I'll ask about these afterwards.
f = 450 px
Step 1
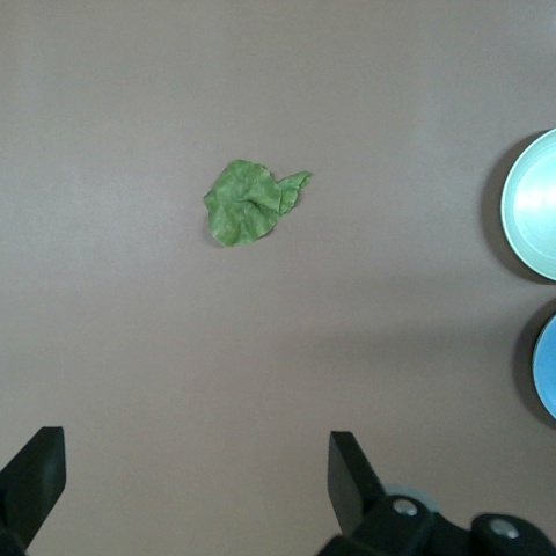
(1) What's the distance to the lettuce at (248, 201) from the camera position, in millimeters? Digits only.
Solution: 577
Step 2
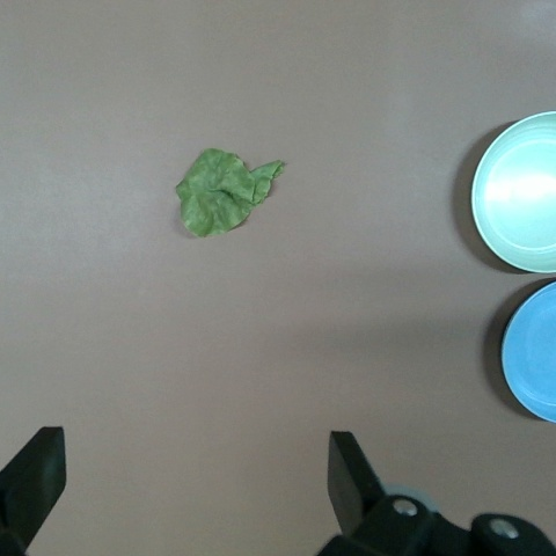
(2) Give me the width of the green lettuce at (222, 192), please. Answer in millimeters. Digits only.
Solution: 95
